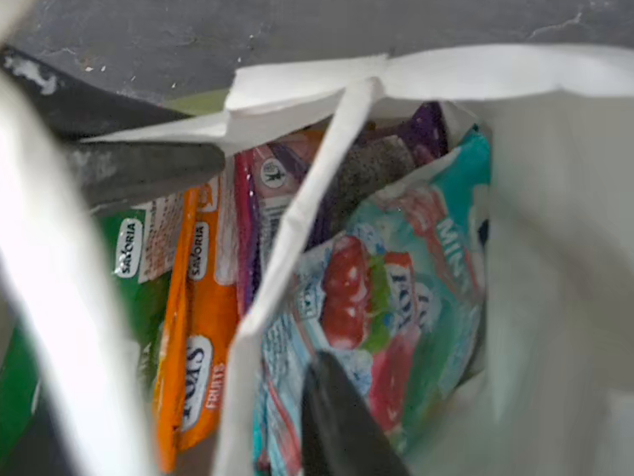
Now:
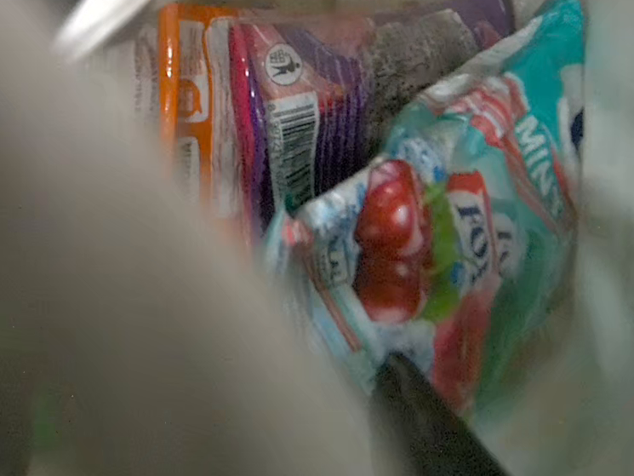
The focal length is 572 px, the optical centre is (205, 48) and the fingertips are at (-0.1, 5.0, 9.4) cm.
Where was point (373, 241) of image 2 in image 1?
[334, 289]
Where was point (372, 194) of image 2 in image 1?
[335, 256]
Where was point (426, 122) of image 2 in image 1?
[373, 214]
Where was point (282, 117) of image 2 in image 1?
[271, 212]
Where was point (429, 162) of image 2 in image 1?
[373, 240]
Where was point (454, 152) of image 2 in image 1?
[391, 236]
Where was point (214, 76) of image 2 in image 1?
[222, 181]
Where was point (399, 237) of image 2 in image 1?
[351, 288]
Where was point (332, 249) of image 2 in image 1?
[307, 292]
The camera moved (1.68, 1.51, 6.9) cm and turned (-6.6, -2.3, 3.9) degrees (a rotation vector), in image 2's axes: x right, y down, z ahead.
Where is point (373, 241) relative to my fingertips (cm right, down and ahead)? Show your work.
Match in image 1: (334, 289)
Lens distortion: small, but non-square pixels can throw off triangulation
Estimated depth ~ 14.8 cm
Right of the camera ~ 4.4 cm
Down from the camera ~ 4.7 cm
Offset = (right, down, depth) - fingertips = (4.4, 4.7, 14.8) - (-0.1, 5.0, 9.4) = (4.5, -0.3, 5.4) cm
Would closing now pinch that exact spot? no
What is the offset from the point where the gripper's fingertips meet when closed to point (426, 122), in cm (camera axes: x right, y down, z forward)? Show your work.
Match in image 1: (373, 214)
Lens distortion: small
With the camera's turn undone = (373, 214) rotated by (6.6, 2.3, -3.9) degrees = (402, 134)
Shift in x = 402 - 426 = -24 px
Pixels from centre = 402 - 205 = 197 px
Depth = (focal length * move right - pixels from centre * move ahead) / shift = (572 * 1.68 - 197 * 6.9) / (-24) = (960.96 - 1359.3) / (-24) = -398.34 / (-24) = 16.6 cm
Right of the camera ~ 6.5 cm
Down from the camera ~ 2.0 cm
Offset = (right, down, depth) - fingertips = (6.5, 2.0, 16.6) - (-0.1, 5.0, 9.4) = (6.6, -3.0, 7.2) cm
Would closing now pinch that exact spot? no
